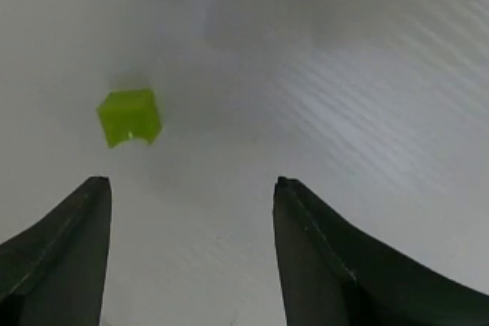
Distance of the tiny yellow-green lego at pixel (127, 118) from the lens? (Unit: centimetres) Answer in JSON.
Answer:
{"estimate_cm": 20.0}
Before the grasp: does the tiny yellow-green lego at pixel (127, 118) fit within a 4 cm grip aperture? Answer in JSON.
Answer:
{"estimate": true}
